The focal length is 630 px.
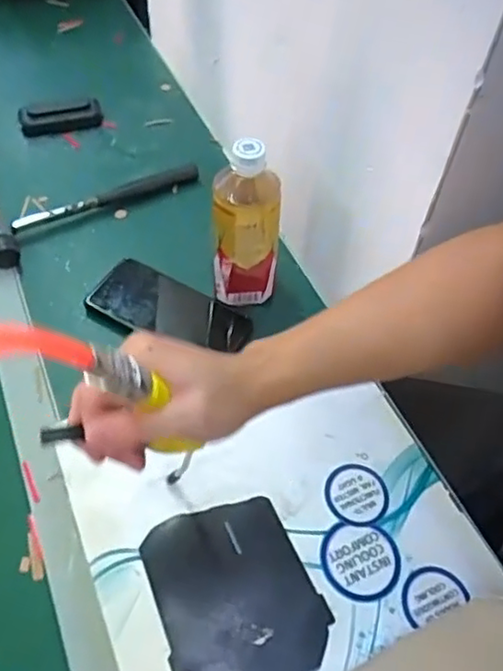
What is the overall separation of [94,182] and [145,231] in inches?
4.39

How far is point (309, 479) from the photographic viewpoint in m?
0.578

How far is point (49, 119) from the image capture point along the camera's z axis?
0.822 meters

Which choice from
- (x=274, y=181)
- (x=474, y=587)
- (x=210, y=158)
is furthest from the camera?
(x=210, y=158)

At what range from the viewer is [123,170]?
2.653 ft

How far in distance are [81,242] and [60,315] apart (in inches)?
3.56

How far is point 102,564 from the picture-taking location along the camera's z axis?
52.7cm

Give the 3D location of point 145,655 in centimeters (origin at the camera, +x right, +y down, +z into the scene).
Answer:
(-8.0, 23.8, 49.1)

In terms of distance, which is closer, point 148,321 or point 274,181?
point 274,181

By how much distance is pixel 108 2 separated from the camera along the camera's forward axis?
1.002 meters

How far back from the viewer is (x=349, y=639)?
50.5cm

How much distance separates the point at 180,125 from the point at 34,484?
0.525 meters

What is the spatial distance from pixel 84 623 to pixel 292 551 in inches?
6.82

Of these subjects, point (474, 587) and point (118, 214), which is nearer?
point (474, 587)

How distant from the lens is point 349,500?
1.864 feet

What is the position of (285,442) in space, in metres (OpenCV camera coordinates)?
(0.031, 0.097, 0.592)

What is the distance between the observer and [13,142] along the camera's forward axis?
2.645 feet

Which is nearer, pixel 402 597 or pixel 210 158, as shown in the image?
pixel 402 597

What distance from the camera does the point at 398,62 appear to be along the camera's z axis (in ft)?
1.631

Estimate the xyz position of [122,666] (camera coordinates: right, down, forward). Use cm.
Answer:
(-9.6, 24.4, 48.6)

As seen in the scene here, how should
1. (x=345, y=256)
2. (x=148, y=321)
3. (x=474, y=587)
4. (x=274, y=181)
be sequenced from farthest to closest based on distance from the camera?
1. (x=345, y=256)
2. (x=148, y=321)
3. (x=274, y=181)
4. (x=474, y=587)

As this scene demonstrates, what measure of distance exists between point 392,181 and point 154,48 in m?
0.521

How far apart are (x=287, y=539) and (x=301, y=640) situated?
0.076 m
